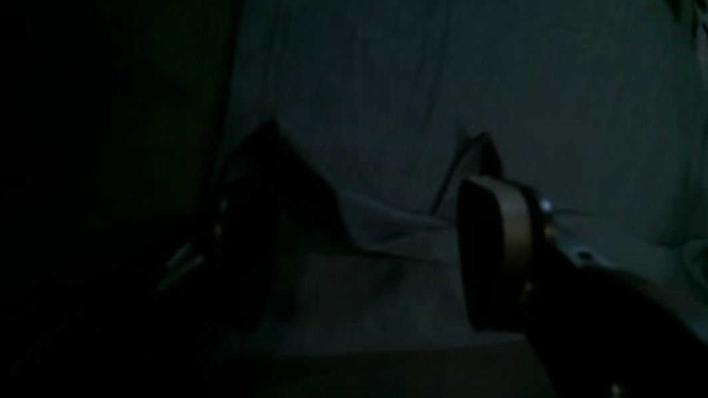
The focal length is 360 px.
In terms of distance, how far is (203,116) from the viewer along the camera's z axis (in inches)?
5.99

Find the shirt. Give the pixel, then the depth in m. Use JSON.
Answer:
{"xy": [381, 224], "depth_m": 0.192}

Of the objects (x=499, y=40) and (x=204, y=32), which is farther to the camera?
(x=499, y=40)

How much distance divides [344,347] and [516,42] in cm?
23.2

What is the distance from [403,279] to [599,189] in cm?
22.3

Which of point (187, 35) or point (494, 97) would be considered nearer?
point (187, 35)

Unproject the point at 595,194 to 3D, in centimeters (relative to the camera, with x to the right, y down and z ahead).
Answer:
(21.0, -0.3, 30.4)

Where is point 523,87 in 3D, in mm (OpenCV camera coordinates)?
(122, -79, 257)

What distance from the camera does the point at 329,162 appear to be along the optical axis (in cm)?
18.1

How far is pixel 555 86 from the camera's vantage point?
275 millimetres

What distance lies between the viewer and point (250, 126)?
16.1 centimetres

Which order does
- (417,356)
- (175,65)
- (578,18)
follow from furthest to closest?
(578,18), (417,356), (175,65)

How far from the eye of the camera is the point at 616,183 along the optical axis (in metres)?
0.32

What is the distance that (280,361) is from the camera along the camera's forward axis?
6.69 inches

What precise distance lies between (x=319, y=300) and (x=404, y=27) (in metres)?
0.15

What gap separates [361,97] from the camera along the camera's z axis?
0.626 ft

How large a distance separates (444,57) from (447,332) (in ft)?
0.54

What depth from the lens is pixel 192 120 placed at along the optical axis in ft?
0.49
